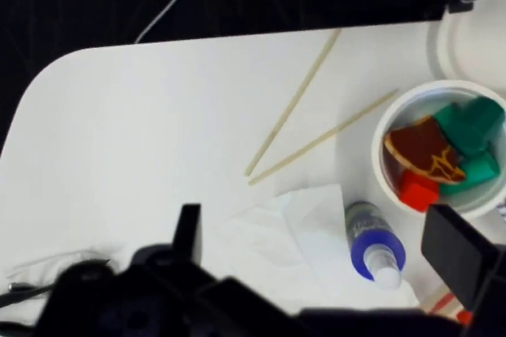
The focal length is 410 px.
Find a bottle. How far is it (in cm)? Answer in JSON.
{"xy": [377, 246], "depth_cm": 40.0}
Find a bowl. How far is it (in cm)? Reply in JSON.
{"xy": [434, 95], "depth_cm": 46.6}
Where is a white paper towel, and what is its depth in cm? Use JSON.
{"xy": [277, 246], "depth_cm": 56.7}
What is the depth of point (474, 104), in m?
0.451
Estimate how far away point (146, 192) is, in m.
0.595
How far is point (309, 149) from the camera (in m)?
0.542
